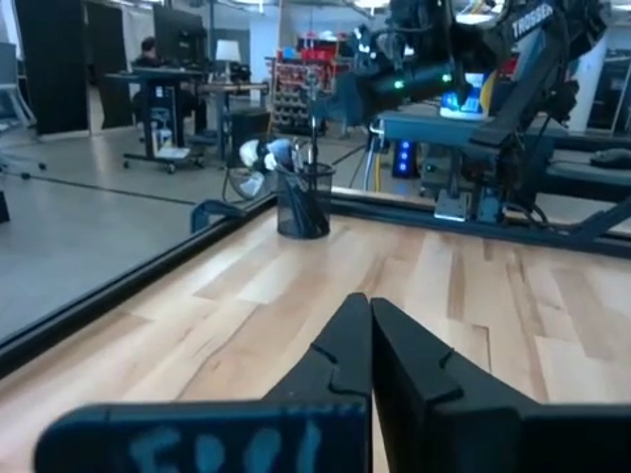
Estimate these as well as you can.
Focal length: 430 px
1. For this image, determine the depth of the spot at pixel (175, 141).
Approximately 167.6 inches.
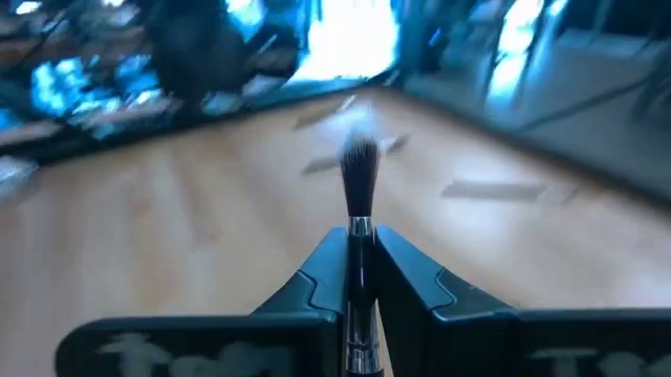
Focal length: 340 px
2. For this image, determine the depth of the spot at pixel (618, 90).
Approximately 106.7 inches.
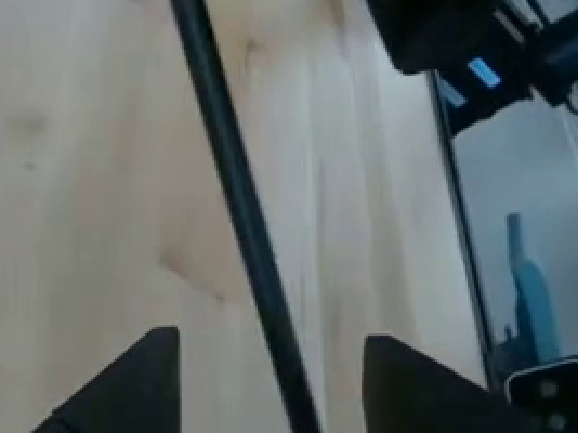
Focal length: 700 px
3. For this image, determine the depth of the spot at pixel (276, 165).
Approximately 12.7 inches.
